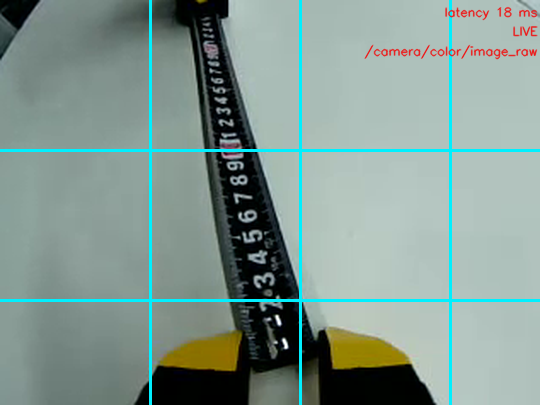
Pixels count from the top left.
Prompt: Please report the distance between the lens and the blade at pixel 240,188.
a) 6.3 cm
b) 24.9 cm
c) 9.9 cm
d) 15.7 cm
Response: d) 15.7 cm

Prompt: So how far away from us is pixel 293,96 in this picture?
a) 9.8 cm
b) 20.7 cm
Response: b) 20.7 cm

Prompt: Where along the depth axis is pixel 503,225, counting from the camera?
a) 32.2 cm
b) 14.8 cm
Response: b) 14.8 cm

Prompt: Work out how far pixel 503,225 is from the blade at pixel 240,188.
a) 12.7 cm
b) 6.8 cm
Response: a) 12.7 cm

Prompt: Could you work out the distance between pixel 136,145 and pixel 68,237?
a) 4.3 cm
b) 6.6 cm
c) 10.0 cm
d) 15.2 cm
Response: b) 6.6 cm

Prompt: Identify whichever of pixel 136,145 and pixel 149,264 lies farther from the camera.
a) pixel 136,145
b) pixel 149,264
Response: a) pixel 136,145

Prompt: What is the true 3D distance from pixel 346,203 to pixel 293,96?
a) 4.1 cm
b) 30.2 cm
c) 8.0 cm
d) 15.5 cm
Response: c) 8.0 cm

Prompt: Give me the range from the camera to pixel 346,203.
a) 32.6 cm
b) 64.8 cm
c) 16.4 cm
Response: c) 16.4 cm

